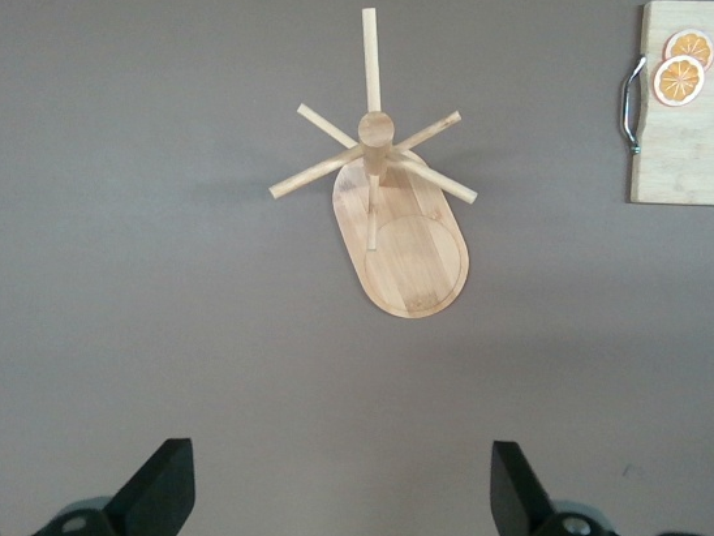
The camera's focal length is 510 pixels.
| distance between the point at <209, 162> and the point at <339, 80> (cm) | 19 |
| measured distance the point at <235, 146> to the point at <52, 222> (cm) | 25 |
| camera range to the point at <691, 58> (cm) | 59 |
| the point at <613, 428> → the point at <351, 488> length (cm) | 35 |
| viewer distance to the point at <339, 80> (cm) | 62 |
| depth of the point at <613, 428> (cm) | 64 |
